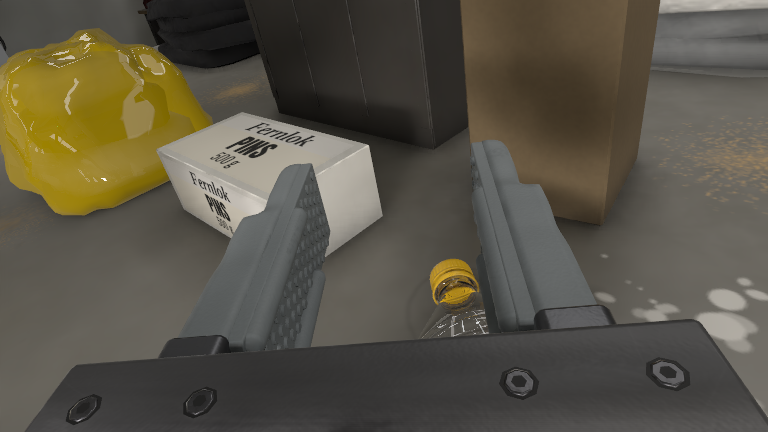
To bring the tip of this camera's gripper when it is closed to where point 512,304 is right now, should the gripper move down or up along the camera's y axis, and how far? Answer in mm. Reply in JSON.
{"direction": "down", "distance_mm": 25}

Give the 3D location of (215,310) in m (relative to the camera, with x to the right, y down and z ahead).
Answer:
(-0.034, 0.019, 0.094)

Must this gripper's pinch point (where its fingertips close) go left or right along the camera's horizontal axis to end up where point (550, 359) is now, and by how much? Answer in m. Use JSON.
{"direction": "right", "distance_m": 0.018}

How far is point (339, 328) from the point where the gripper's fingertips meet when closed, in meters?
0.243

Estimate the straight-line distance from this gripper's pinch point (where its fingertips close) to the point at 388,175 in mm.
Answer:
423

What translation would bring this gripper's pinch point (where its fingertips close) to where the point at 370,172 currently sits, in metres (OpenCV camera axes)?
(-0.017, -0.035, 0.312)

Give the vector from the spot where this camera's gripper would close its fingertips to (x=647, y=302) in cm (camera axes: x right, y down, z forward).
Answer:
(19.1, 7.3, 18.9)

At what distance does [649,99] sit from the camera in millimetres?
635

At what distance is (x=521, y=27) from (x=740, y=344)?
273mm

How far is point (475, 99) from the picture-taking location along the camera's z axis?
0.429 m

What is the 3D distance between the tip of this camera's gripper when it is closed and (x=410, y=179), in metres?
0.406

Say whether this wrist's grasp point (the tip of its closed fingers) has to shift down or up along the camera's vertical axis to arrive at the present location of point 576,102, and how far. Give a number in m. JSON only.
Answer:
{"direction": "up", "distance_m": 0.084}

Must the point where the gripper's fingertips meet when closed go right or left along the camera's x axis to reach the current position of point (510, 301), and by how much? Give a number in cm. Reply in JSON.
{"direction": "right", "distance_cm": 1.9}

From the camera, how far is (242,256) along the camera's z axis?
0.359 ft

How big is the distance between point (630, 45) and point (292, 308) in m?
0.359

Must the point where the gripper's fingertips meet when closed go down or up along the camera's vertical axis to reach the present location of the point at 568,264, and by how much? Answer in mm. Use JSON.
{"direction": "down", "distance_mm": 18}

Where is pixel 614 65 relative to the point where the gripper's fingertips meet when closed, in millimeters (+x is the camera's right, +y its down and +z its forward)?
(168, -104, 193)

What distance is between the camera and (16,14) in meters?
3.609

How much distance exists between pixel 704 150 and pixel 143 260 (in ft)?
2.040

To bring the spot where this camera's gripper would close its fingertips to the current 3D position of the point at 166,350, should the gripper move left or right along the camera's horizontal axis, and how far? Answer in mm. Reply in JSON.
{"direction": "left", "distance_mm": 44}
